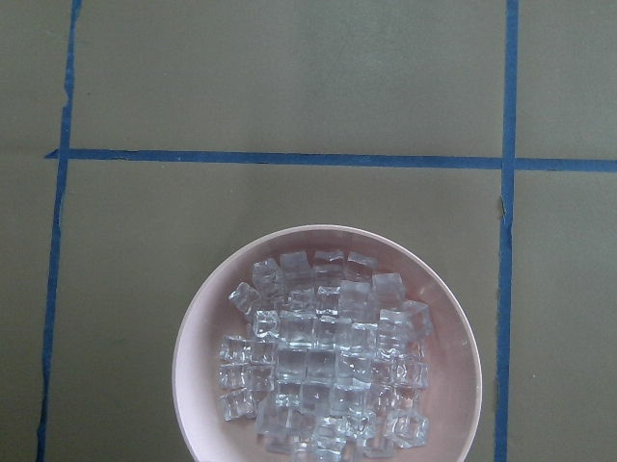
For this image, determine the depth of the pink bowl at (202,318). I need it in inches. Number only.
Answer:
12.7
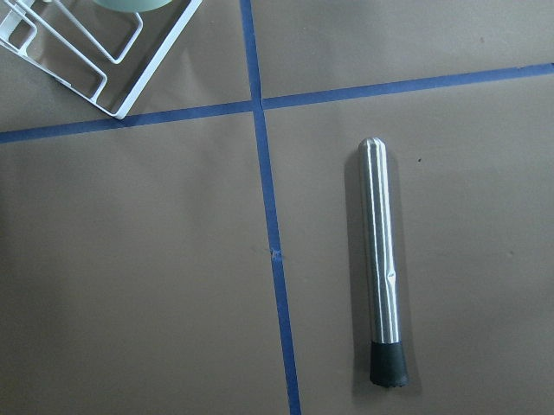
For this image, determine the depth of the steel muddler at (381,260). I need it in inches. Number only.
Answer:
13.5
